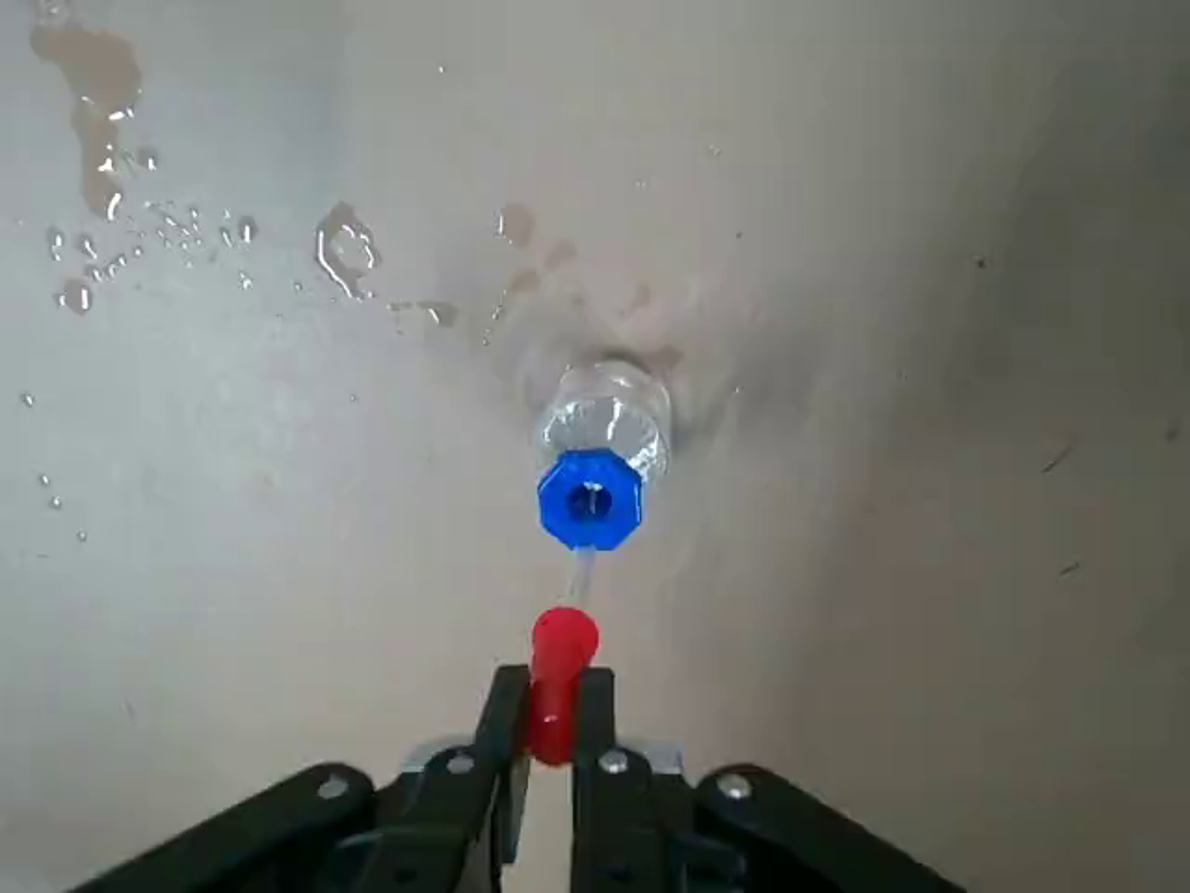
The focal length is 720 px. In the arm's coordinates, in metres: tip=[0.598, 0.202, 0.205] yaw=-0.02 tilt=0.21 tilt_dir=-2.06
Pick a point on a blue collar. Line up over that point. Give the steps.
Blue collar: at (588, 499)
Going straight down, the gripper lands at: (598, 529)
Gap right in the image ≈ -0.004 m
Gap up in the image ≈ 0.008 m
Image right, in the arm's axes = (cos(yaw), sin(yaw)) = (cos(-0.02), sin(-0.02)) = (1.000, -0.020)
Image up, in the arm's axes = (-sin(yaw), cos(yaw)) = (0.020, 1.000)
Move = gap right * image right + gap up * image up = -0.004 * (1.000, -0.020) + 0.008 * (0.020, 1.000) = (-0.004, 0.008) m
New position = tip + move = (0.598, 0.202) + (-0.004, 0.008) = (0.594, 0.210) m
Length of the move = sqrt((-0.004)^2 + 0.008^2) = 0.009 m
Lined up before the move (within 0.02 m)? 0.009 < 0.02, so yes
